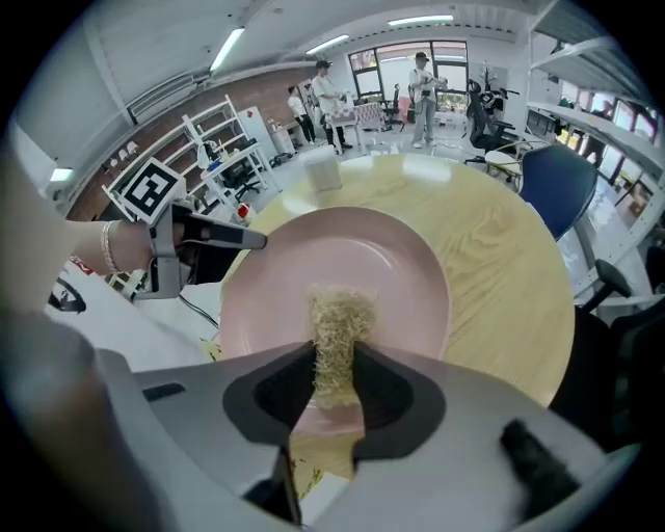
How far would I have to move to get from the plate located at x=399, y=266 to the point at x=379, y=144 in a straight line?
About 352 cm apart.
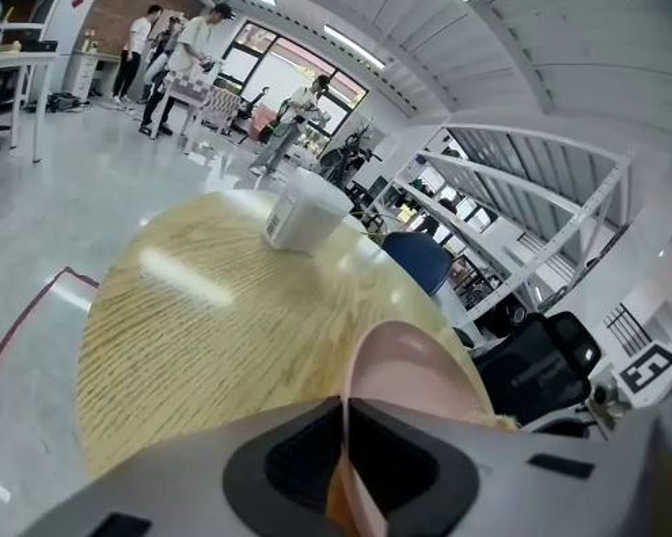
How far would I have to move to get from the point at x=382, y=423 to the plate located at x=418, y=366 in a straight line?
About 14 cm apart.
